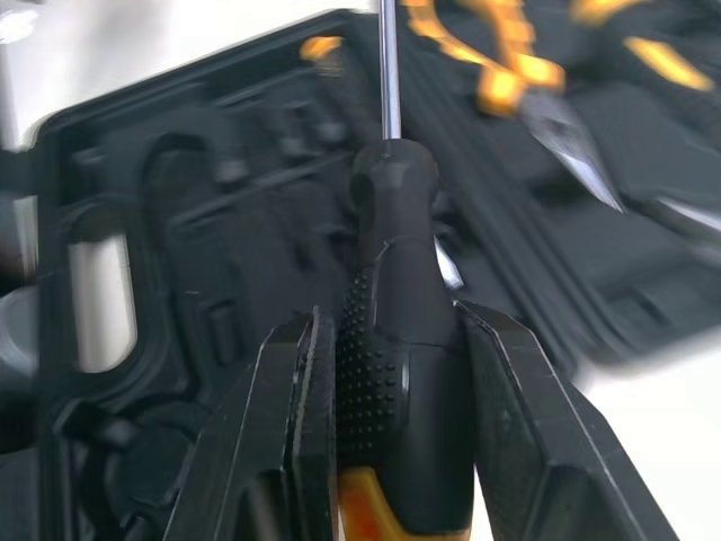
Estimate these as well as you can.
is the surface at x=261, y=203 behind the surface at x=401, y=225 depth-wise -> yes
Determine the additional camera distance of the surface at x=135, y=86 over the surface at x=626, y=123. (Unit: mm) No need to be exact. Write numbers in words. -> fifty-one millimetres
Which of the two, the surface at x=525, y=222 or the screwdriver located at x=388, y=213, is further from the camera? -> the surface at x=525, y=222
distance camera the surface at x=554, y=126
(Unit: mm) No need to be exact. Write numbers in words. -> one hundred ninety-five millimetres
What's the camera's distance to the surface at x=398, y=156 (mm)? No need to be exact. Write numbers in words. -> one hundred four millimetres
